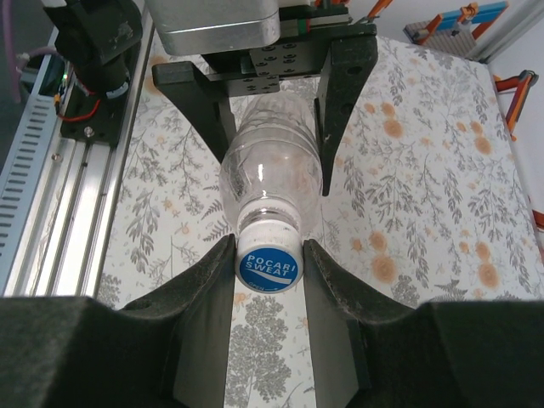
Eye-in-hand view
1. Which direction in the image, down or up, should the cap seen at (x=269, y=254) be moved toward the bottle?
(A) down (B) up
(B) up
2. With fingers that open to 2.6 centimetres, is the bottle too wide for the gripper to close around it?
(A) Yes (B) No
(A) Yes
